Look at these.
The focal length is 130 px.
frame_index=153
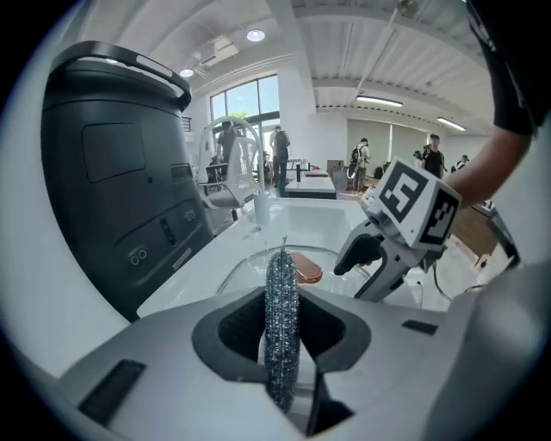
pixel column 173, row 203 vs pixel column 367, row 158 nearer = pixel column 173, row 203
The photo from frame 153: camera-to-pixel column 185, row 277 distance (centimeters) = 22.8
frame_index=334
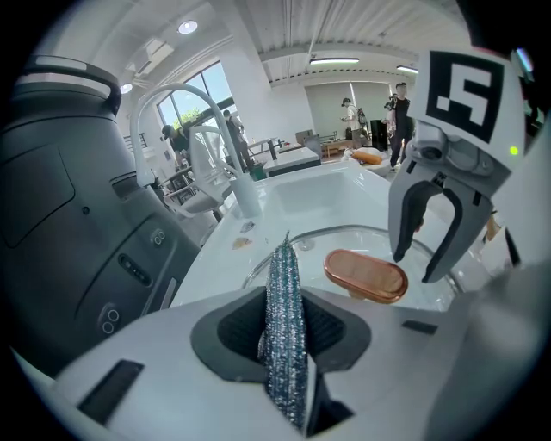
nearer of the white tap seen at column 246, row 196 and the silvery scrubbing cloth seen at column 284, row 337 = silvery scrubbing cloth
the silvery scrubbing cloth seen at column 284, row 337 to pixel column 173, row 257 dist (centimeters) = 38.9
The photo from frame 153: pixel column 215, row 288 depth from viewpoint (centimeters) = 22.2
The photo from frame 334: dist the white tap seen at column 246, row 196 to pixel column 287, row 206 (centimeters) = 26.1
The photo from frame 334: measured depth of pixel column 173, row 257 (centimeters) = 30.2
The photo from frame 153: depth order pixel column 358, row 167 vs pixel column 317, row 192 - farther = pixel column 358, row 167
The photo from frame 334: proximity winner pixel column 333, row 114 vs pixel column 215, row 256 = pixel column 215, row 256
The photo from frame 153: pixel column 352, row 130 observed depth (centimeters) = 360.1
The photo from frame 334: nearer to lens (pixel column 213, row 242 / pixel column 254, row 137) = pixel column 213, row 242
